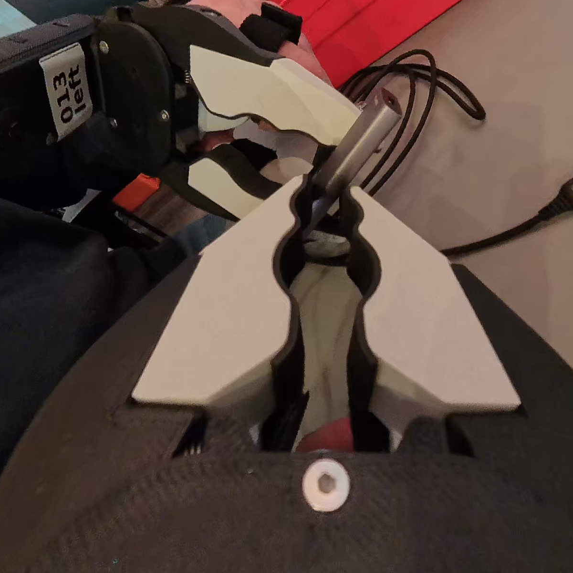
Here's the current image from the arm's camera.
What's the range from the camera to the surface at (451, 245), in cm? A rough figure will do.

21 cm.

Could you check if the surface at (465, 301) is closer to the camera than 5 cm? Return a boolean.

False

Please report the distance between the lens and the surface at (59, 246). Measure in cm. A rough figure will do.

39 cm.

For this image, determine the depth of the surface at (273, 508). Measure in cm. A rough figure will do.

5 cm.

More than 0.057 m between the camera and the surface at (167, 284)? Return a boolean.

True

